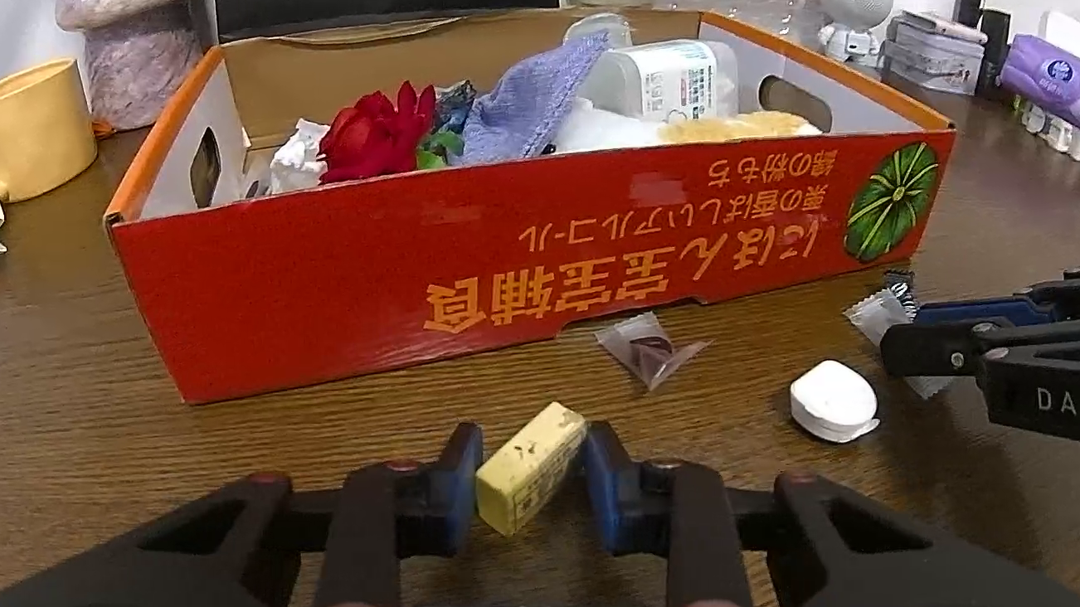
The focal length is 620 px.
In image pixels, stepping by dx = x of the yellow mug minus x of the yellow block at x=532, y=467 moves you which way, left or right? Return JSON.
=> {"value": "left"}
Trimming the image from the top edge downward, which of the yellow mug or the yellow block at x=532, y=467 stays visible longer? Return JSON.
=> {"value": "the yellow block"}
Suppose a straight sweep across the picture passes the yellow mug and then the yellow block at x=532, y=467. Does it end on the right or left side? Return JSON.
=> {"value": "right"}
If the yellow mug and the yellow block at x=532, y=467 were towed in a line straight toward the camera, would the yellow block at x=532, y=467 be in front? Return JSON.
=> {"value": "yes"}
Suppose a depth-based mist overlay is applied to the picture. Which of the yellow block at x=532, y=467 or the yellow mug would be hidden less by the mist? Return JSON.
=> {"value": "the yellow block"}
